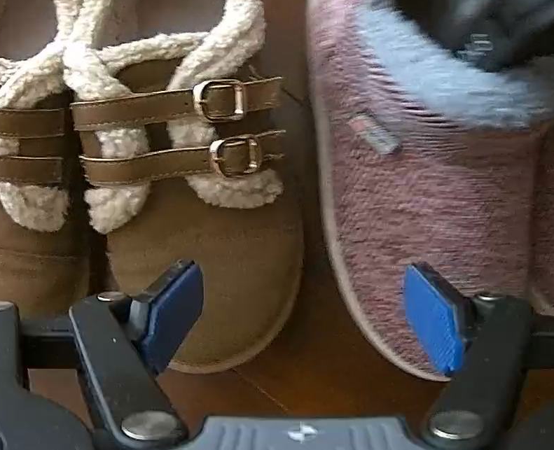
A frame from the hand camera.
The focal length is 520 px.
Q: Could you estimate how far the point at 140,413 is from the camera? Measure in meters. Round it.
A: roughly 0.07 meters
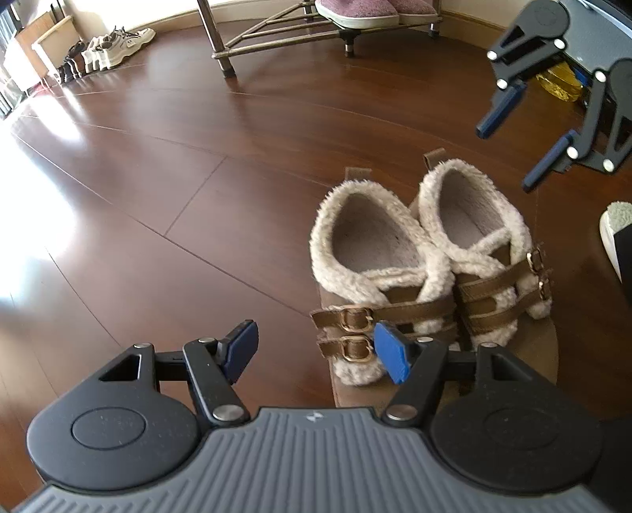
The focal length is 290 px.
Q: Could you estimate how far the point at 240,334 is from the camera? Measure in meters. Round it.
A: roughly 0.12 meters
